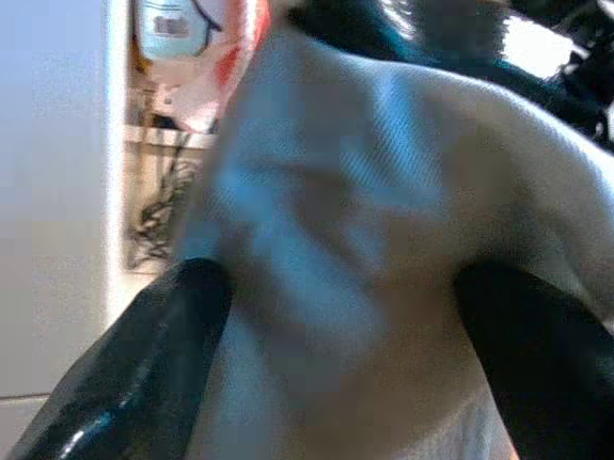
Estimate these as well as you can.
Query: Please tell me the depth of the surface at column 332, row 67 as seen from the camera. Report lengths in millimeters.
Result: 87 millimeters
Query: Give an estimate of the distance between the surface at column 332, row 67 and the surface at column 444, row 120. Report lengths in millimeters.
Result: 24 millimeters
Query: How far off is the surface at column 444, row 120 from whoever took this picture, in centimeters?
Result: 8.3 centimeters
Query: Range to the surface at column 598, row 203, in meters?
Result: 0.075 meters
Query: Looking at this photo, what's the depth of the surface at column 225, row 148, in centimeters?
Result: 10.0 centimeters
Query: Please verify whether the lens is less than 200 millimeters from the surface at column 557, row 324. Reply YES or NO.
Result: YES
